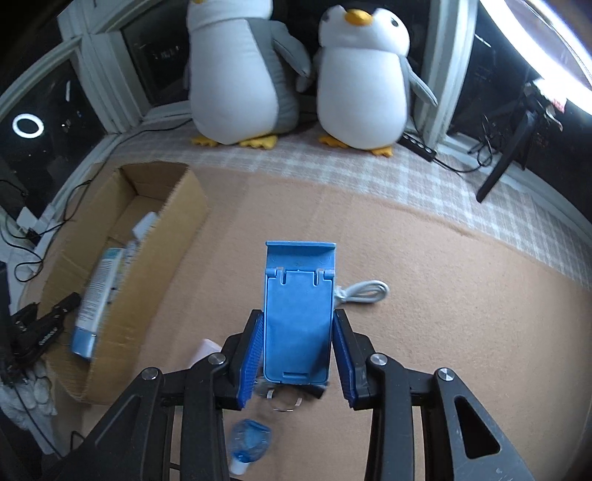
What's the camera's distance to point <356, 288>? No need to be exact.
180 mm

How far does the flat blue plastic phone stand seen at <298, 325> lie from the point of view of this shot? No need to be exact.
108 mm

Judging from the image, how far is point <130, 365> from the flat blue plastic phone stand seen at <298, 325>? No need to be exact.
187 mm

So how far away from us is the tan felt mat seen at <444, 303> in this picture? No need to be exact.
180 mm

